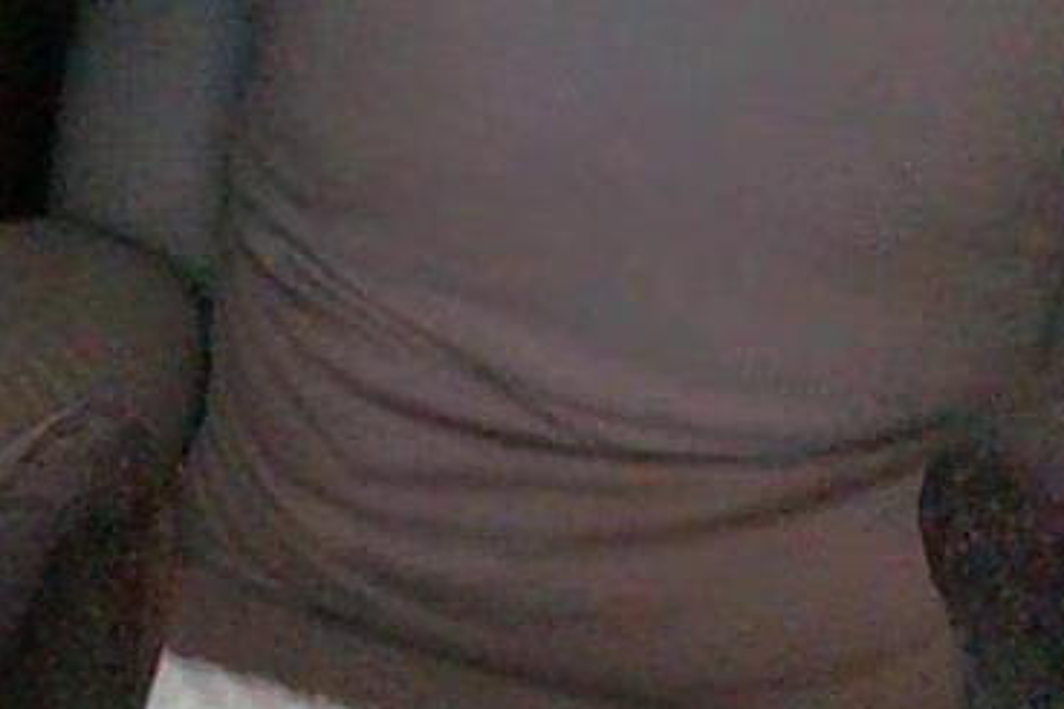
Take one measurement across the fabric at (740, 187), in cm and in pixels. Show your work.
True size ≈ 48.4 cm
Edges: (252, 73), (1062, 263)
Size in the image = √((1062 - 252)² + (263 - 73)²) = 832 px
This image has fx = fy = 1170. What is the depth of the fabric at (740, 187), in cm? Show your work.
Distance = focal length · true size / size in the image = 1170 · 48.4 / 832 = 68.1 cm
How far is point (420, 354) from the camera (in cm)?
68.4
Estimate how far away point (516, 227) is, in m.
0.660
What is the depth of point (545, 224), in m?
0.655
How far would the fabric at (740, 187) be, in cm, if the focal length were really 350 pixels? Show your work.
Distance = focal length · true size / size in the image = 350 · 48.4 / 832 = 20.4 cm
